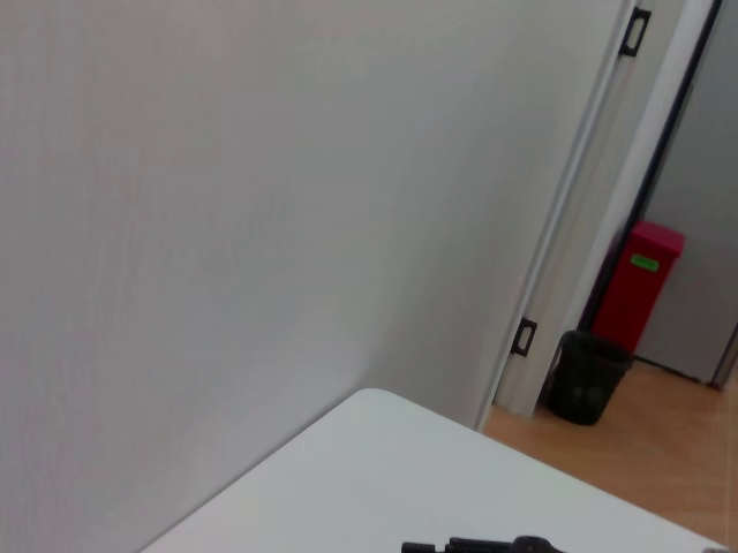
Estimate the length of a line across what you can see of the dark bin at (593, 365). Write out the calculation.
True size ≈ 31.6 cm
Edge pixels: (570, 420), (603, 337)
Apparent size = √((603 − 570)² + (420 − 337)²) = 89 px
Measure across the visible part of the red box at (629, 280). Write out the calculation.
True size ≈ 17.5 cm
Edge pixels: (614, 273), (657, 294)
Apparent size = √((657 − 614)² + (294 − 273)²) = 48 px
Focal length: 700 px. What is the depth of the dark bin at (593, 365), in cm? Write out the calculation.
Distance = focal length × true size / apparent size = 700 × 31.6 / 89 = 248.5 cm
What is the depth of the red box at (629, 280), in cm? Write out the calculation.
Distance = focal length × true size / apparent size = 700 × 17.5 / 48 = 255.2 cm
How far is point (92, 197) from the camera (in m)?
0.31
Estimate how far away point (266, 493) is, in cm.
50.9
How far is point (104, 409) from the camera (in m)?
0.37
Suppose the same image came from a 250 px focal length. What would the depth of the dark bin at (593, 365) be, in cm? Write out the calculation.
Distance = focal length × true size / apparent size = 250 × 31.6 / 89 = 88.8 cm
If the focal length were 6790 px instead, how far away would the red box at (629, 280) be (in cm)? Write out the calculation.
Distance = focal length × true size / apparent size = 6790 × 17.5 / 48 = 2475.5 cm
